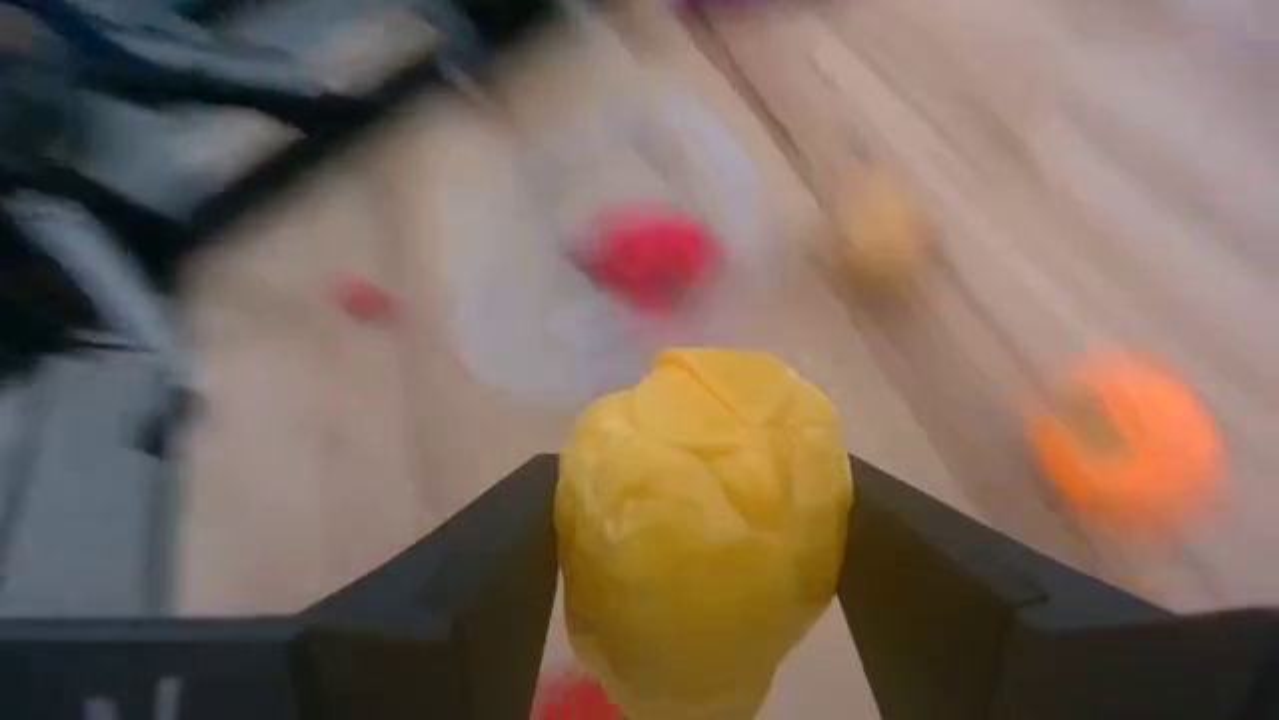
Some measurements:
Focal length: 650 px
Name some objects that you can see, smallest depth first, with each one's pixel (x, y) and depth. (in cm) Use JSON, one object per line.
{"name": "yellow object", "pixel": [702, 507], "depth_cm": 8.3}
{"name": "orange round object", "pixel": [1124, 441], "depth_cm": 21.4}
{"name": "yellow object", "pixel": [882, 233], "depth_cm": 29.8}
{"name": "red object", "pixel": [650, 259], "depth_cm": 33.4}
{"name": "clear plastic bowl", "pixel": [526, 321], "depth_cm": 39.7}
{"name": "red object", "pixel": [358, 297], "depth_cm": 45.2}

